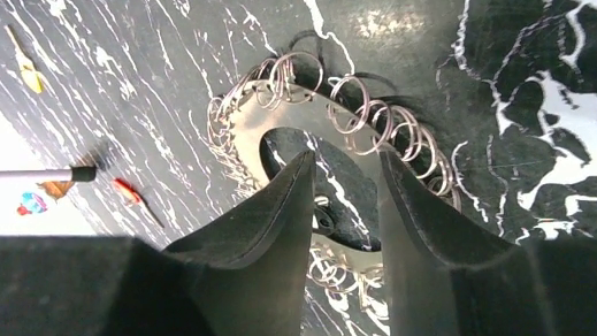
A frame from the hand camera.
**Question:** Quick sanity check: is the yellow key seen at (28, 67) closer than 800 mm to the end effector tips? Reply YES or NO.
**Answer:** YES

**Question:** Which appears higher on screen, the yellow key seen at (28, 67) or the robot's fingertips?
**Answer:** the yellow key seen at (28, 67)

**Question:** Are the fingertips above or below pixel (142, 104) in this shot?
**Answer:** below

